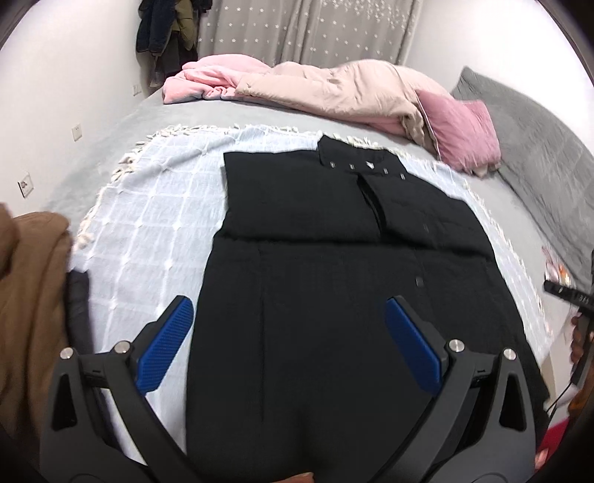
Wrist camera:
1. How far apart, point to point, are the point at column 123, row 333 and the point at column 229, row 348, in cm?
13.0
2. Tell me which of the point at column 123, row 333 and the point at column 217, row 243 is more distant from the lens.
point at column 217, row 243
3. What distance separates the point at column 199, row 303 from the camera, in cm?
23.1
4. Which is nearer in depth, the point at column 229, row 348 or the point at column 278, row 100?
point at column 229, row 348
5. Distance from the point at column 217, row 243 to the point at column 330, row 279, in cm?
15.4
6. What's the depth of the point at column 330, row 279 in this frame, in cm?
28.4
7. depth from camera for the point at column 166, row 93
In cm, please.
71.4
